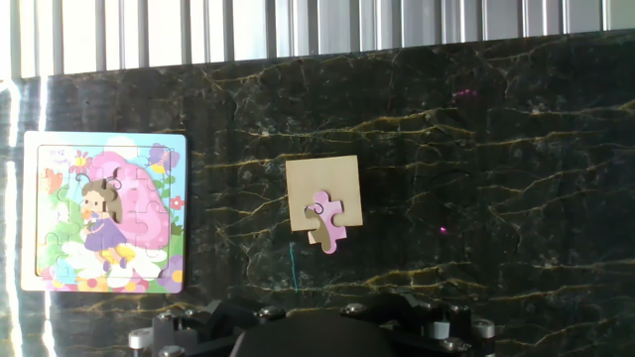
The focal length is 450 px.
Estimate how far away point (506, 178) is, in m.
0.428
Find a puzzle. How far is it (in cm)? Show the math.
Location: (104, 213)
Opposite edges: (23, 210), (184, 214)
Size in pixels = sqrt((184 - 23)^2 + (214 - 210)^2) = 161 px
Actual size ≈ 14.7 cm
Depth = focal length * actual size / size in pixels = 450 * 14.7 / 161 = 41.1 cm
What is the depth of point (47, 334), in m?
0.418
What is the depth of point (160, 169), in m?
0.418
